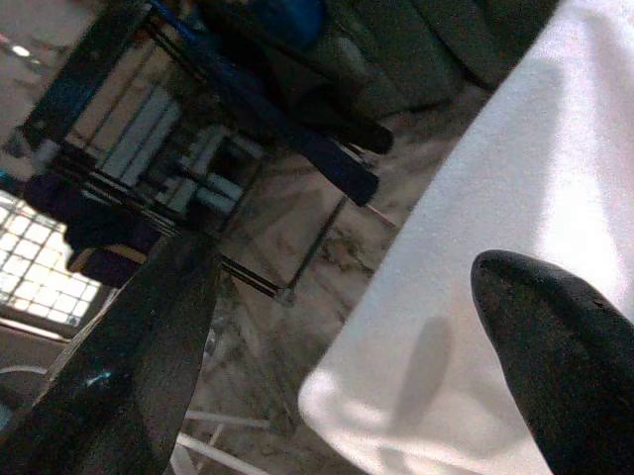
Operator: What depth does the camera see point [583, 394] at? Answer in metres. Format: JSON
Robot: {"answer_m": 0.063}
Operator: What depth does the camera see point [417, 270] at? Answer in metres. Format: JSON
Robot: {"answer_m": 0.149}
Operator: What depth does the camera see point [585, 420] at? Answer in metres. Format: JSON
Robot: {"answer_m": 0.063}
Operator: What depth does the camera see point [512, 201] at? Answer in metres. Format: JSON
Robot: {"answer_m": 0.140}
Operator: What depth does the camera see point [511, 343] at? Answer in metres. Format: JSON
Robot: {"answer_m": 0.085}
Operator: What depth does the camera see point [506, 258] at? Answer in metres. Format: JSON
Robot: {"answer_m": 0.090}
